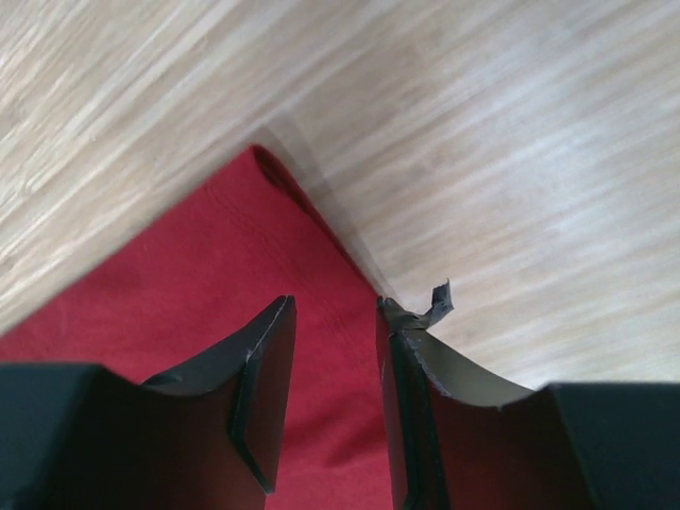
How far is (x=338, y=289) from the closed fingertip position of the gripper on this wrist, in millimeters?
20

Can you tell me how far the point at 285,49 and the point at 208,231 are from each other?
7.5 cm

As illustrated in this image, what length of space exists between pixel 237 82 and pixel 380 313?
0.300 feet

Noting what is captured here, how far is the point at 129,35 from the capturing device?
13.9 centimetres

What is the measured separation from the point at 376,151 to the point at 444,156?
23mm

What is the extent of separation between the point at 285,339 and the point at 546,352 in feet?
0.356

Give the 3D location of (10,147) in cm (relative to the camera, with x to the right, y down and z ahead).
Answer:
(-13.6, -4.4, 16.9)

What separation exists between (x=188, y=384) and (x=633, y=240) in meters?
0.145

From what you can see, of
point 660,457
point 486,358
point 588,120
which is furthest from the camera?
point 486,358

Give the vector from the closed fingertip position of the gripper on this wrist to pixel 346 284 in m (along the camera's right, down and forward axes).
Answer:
(0.005, -0.006, 0.018)

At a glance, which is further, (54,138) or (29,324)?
(29,324)

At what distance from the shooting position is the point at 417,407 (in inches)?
3.05

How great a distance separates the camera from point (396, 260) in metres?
0.159

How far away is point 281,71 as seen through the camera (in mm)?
135

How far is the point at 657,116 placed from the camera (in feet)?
0.397

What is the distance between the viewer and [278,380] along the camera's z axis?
0.374ft

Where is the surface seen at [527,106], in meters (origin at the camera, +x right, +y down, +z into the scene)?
(0.057, -0.045, 0.126)

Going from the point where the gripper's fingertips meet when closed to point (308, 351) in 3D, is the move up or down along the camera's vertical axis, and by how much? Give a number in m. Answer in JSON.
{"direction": "down", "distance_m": 0.025}

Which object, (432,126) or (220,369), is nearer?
(220,369)

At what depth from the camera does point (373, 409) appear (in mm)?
195

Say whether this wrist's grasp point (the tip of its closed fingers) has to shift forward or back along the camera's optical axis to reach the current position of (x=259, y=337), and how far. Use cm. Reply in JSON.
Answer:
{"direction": "back", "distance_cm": 4.8}

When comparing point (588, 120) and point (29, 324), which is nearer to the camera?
point (588, 120)

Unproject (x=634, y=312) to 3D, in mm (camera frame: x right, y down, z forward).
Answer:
(107, 21, 151)

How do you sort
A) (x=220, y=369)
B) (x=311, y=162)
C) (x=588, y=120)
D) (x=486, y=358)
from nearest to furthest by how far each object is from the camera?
(x=220, y=369) → (x=588, y=120) → (x=311, y=162) → (x=486, y=358)

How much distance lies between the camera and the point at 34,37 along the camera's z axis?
0.477ft

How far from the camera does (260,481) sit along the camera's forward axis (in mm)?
94

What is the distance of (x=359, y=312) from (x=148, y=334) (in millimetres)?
108
